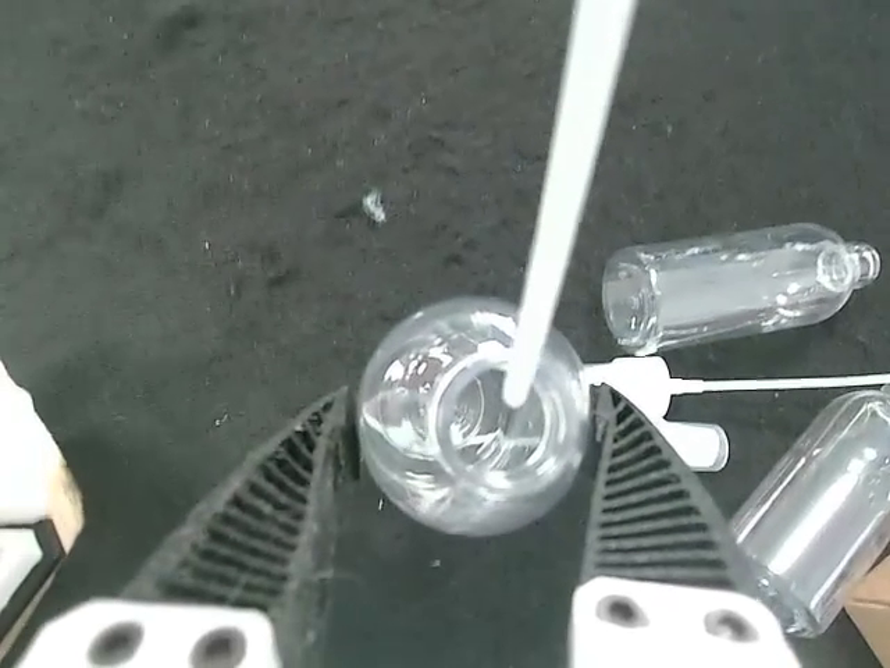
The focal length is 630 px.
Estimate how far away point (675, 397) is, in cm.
25.1
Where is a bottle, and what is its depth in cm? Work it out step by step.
Location: (758, 281)
Endpoints: (734, 234), (748, 334)
Size in pixels = sqrt((748 - 734)^2 + (334 - 234)^2) = 101 px
True size ≈ 4.1 cm
Distance = focal length * true size / size in pixels = 630 * 4.1 / 101 = 25.6 cm
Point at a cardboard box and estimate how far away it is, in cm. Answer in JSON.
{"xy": [869, 601], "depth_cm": 23.5}
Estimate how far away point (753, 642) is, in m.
0.073
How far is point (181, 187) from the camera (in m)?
0.255
